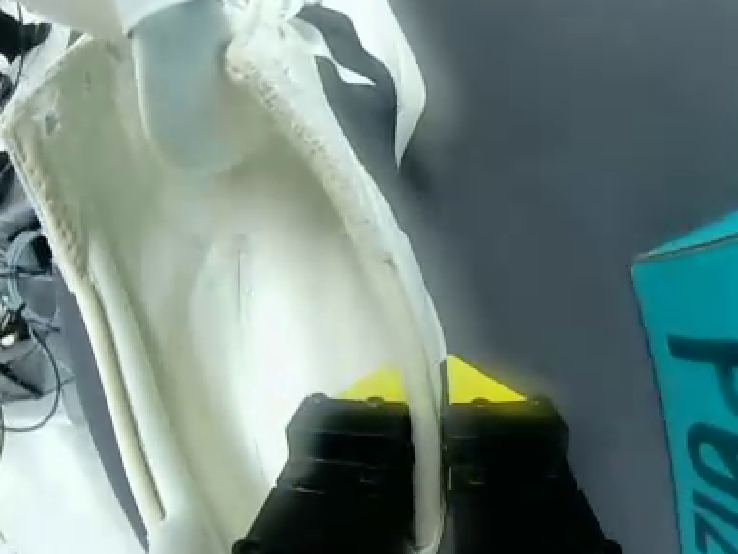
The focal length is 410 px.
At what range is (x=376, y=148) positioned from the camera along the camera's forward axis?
244 mm

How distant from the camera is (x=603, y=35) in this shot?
230 millimetres

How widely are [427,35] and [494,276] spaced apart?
0.170 metres

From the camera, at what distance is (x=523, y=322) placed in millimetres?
230

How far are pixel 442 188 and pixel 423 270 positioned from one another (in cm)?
5.1

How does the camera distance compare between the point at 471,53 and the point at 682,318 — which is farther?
the point at 471,53

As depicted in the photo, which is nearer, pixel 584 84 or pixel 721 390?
pixel 721 390

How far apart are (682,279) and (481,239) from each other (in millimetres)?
120

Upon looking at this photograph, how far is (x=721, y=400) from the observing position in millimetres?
148

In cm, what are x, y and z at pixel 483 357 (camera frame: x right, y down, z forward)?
(6.5, 4.9, 23.1)

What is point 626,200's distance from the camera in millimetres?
224

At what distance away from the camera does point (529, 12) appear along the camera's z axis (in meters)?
0.237

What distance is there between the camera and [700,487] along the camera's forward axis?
17.4 cm

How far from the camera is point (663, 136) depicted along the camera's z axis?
0.222m

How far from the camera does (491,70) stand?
239 millimetres

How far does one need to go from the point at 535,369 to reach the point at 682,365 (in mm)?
91

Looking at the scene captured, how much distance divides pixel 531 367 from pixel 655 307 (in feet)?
0.277

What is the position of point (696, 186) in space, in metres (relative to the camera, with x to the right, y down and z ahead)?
(0.232, -0.056, 0.217)

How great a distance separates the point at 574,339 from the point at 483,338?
0.057 m

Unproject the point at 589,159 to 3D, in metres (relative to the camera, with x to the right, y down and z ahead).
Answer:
(0.142, -0.073, 0.229)

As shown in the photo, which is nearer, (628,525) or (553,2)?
(628,525)

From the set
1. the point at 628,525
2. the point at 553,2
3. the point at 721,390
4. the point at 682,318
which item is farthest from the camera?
the point at 553,2

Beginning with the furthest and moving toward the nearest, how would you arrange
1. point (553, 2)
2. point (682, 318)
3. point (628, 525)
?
point (553, 2) → point (628, 525) → point (682, 318)
